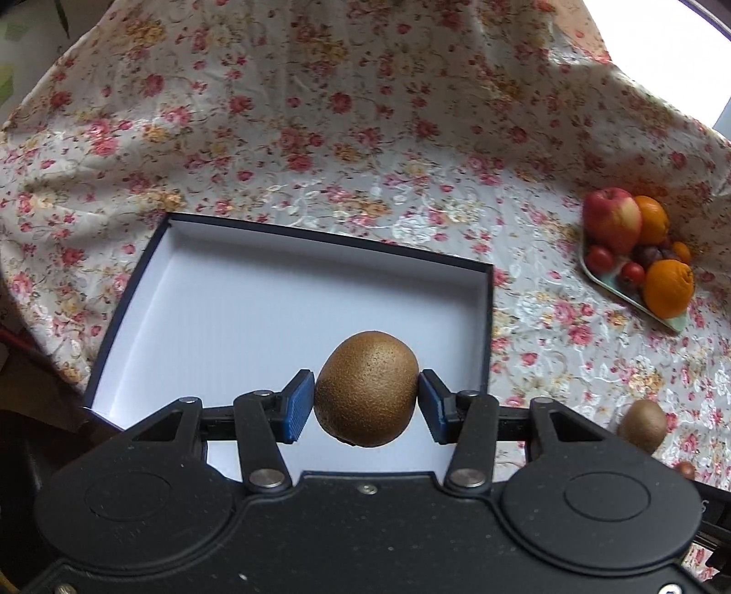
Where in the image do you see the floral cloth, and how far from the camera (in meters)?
(320, 114), 0.354 meters

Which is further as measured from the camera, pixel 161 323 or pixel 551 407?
pixel 161 323

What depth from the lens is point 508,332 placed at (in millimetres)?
292

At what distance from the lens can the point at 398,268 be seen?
29.9cm

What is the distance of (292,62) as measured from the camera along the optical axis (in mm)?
312

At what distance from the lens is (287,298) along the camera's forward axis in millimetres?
300

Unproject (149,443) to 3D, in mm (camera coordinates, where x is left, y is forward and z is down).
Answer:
(51, 62, 34)

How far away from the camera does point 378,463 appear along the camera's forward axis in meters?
0.239

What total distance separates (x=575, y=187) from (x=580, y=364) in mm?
250

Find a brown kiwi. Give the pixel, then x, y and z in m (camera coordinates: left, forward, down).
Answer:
(367,387), at (0.001, 0.128, 0.034)

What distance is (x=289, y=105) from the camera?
0.343 metres

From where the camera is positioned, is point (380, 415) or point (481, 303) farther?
point (481, 303)

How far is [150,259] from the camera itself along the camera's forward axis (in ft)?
0.943

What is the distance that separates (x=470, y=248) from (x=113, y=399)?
386 mm

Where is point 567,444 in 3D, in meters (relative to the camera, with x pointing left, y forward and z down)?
(-0.046, 0.065, 0.034)

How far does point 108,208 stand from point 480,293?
38.8 centimetres

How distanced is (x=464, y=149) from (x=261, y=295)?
0.302m

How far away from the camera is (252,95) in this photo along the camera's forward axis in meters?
0.323

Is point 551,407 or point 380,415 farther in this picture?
point 380,415
